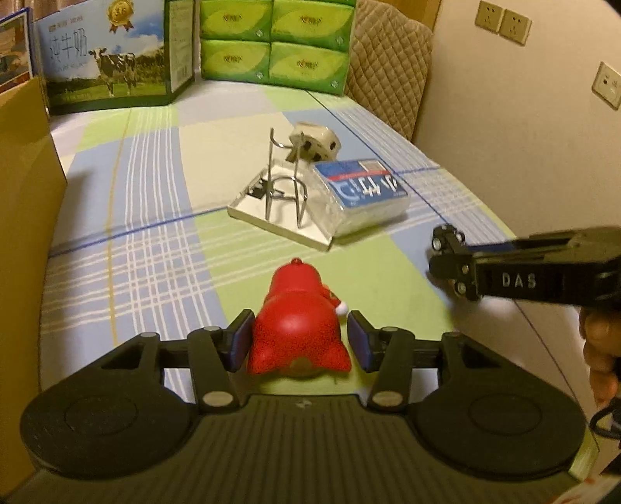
Along the camera's viewing axis, the spot at (169,321) is 16.3 centimetres out.
Of the spot at (477,130) and the spot at (147,176), the one nearer the lens is the spot at (147,176).
The spot at (309,380) and the spot at (477,130) are 83.0 centimetres apart.
